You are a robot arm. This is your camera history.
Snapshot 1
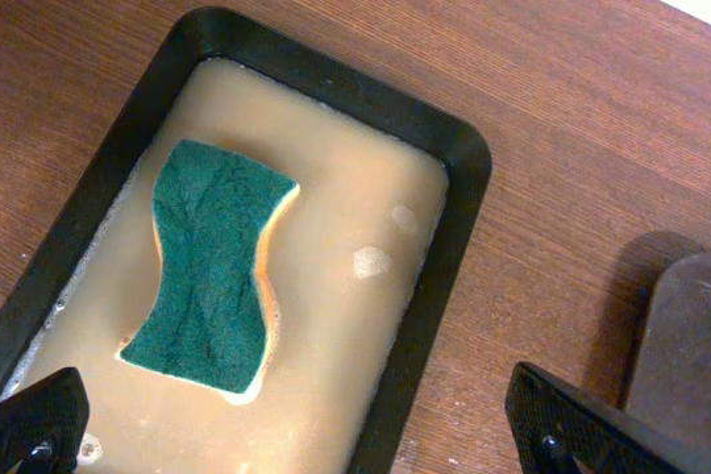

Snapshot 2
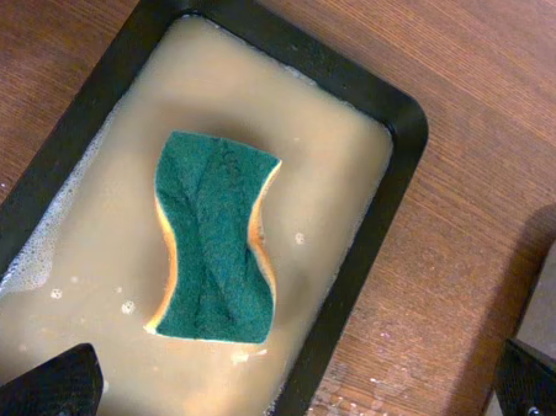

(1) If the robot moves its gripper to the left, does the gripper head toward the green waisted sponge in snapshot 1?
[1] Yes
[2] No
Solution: 1
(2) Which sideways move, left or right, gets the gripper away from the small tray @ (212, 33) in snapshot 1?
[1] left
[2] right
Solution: 2
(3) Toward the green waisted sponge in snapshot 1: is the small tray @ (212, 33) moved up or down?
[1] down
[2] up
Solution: 1
